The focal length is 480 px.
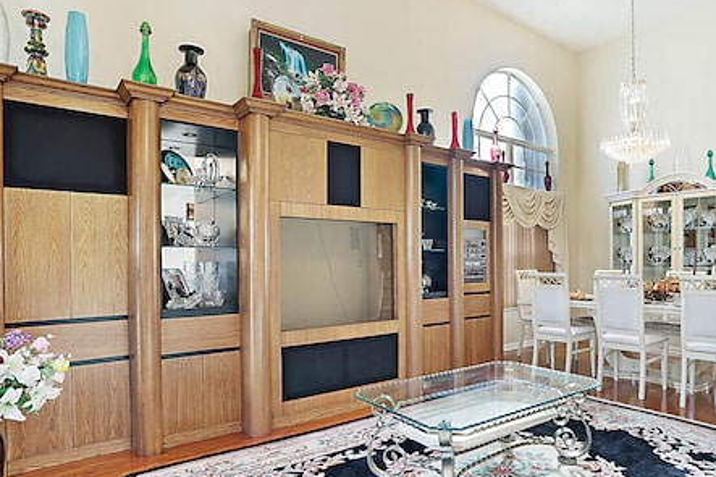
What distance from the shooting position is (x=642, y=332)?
11.8 feet

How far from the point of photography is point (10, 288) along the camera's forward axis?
2.52 meters

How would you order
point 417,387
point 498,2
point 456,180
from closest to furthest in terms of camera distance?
point 417,387
point 456,180
point 498,2

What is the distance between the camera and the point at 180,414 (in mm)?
2847

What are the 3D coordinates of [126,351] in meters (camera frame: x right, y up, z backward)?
(-1.32, -0.66, -2.80)

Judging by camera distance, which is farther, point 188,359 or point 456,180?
point 456,180

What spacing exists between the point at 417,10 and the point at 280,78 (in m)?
1.97

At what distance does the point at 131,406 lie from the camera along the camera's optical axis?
110 inches

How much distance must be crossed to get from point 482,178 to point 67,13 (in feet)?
11.0

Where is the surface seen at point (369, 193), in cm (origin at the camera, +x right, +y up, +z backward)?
(10, 33, -358)

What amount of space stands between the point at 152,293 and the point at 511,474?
2.15 metres

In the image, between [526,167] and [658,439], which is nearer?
[658,439]

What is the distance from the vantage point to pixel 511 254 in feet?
18.7

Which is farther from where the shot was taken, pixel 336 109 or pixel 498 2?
pixel 498 2

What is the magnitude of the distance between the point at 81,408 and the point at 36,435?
23 cm

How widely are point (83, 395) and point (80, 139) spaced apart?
55.2 inches

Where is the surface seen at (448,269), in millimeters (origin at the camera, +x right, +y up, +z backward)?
(795, -272, -4077)

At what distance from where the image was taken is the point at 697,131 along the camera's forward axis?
5453mm

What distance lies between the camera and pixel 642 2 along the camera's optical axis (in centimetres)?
533

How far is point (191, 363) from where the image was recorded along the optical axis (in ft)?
9.50

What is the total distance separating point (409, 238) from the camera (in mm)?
3741

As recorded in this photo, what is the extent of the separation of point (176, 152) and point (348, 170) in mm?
1135

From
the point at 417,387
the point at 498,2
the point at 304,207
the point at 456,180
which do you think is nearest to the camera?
the point at 417,387
